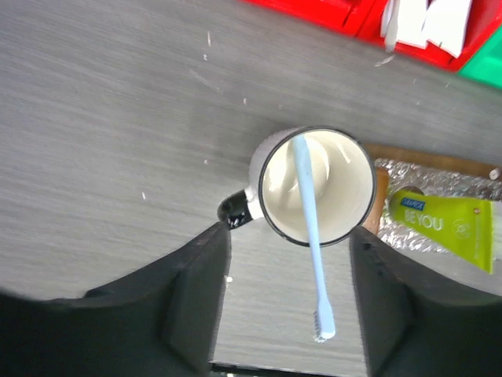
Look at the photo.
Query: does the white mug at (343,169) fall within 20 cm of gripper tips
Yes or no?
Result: yes
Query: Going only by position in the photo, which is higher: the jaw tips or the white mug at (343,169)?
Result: the white mug at (343,169)
